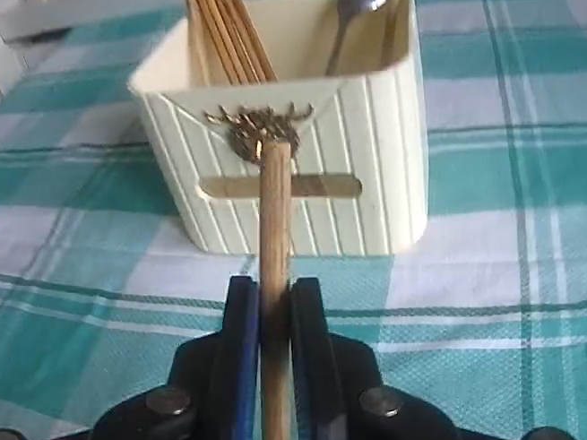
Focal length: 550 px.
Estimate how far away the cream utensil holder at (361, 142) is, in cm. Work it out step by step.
Real size: about 15.5 cm
Edge pixels: (147, 135), (423, 119)
Size in pixels = sqrt((423 - 147)^2 + (135 - 119)^2) = 276 px
Depth = focal length * real size / size in pixels = 550 * 15.5 / 276 = 30.9 cm
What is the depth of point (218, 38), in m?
0.38
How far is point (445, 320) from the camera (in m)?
0.28
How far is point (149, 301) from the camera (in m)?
0.34
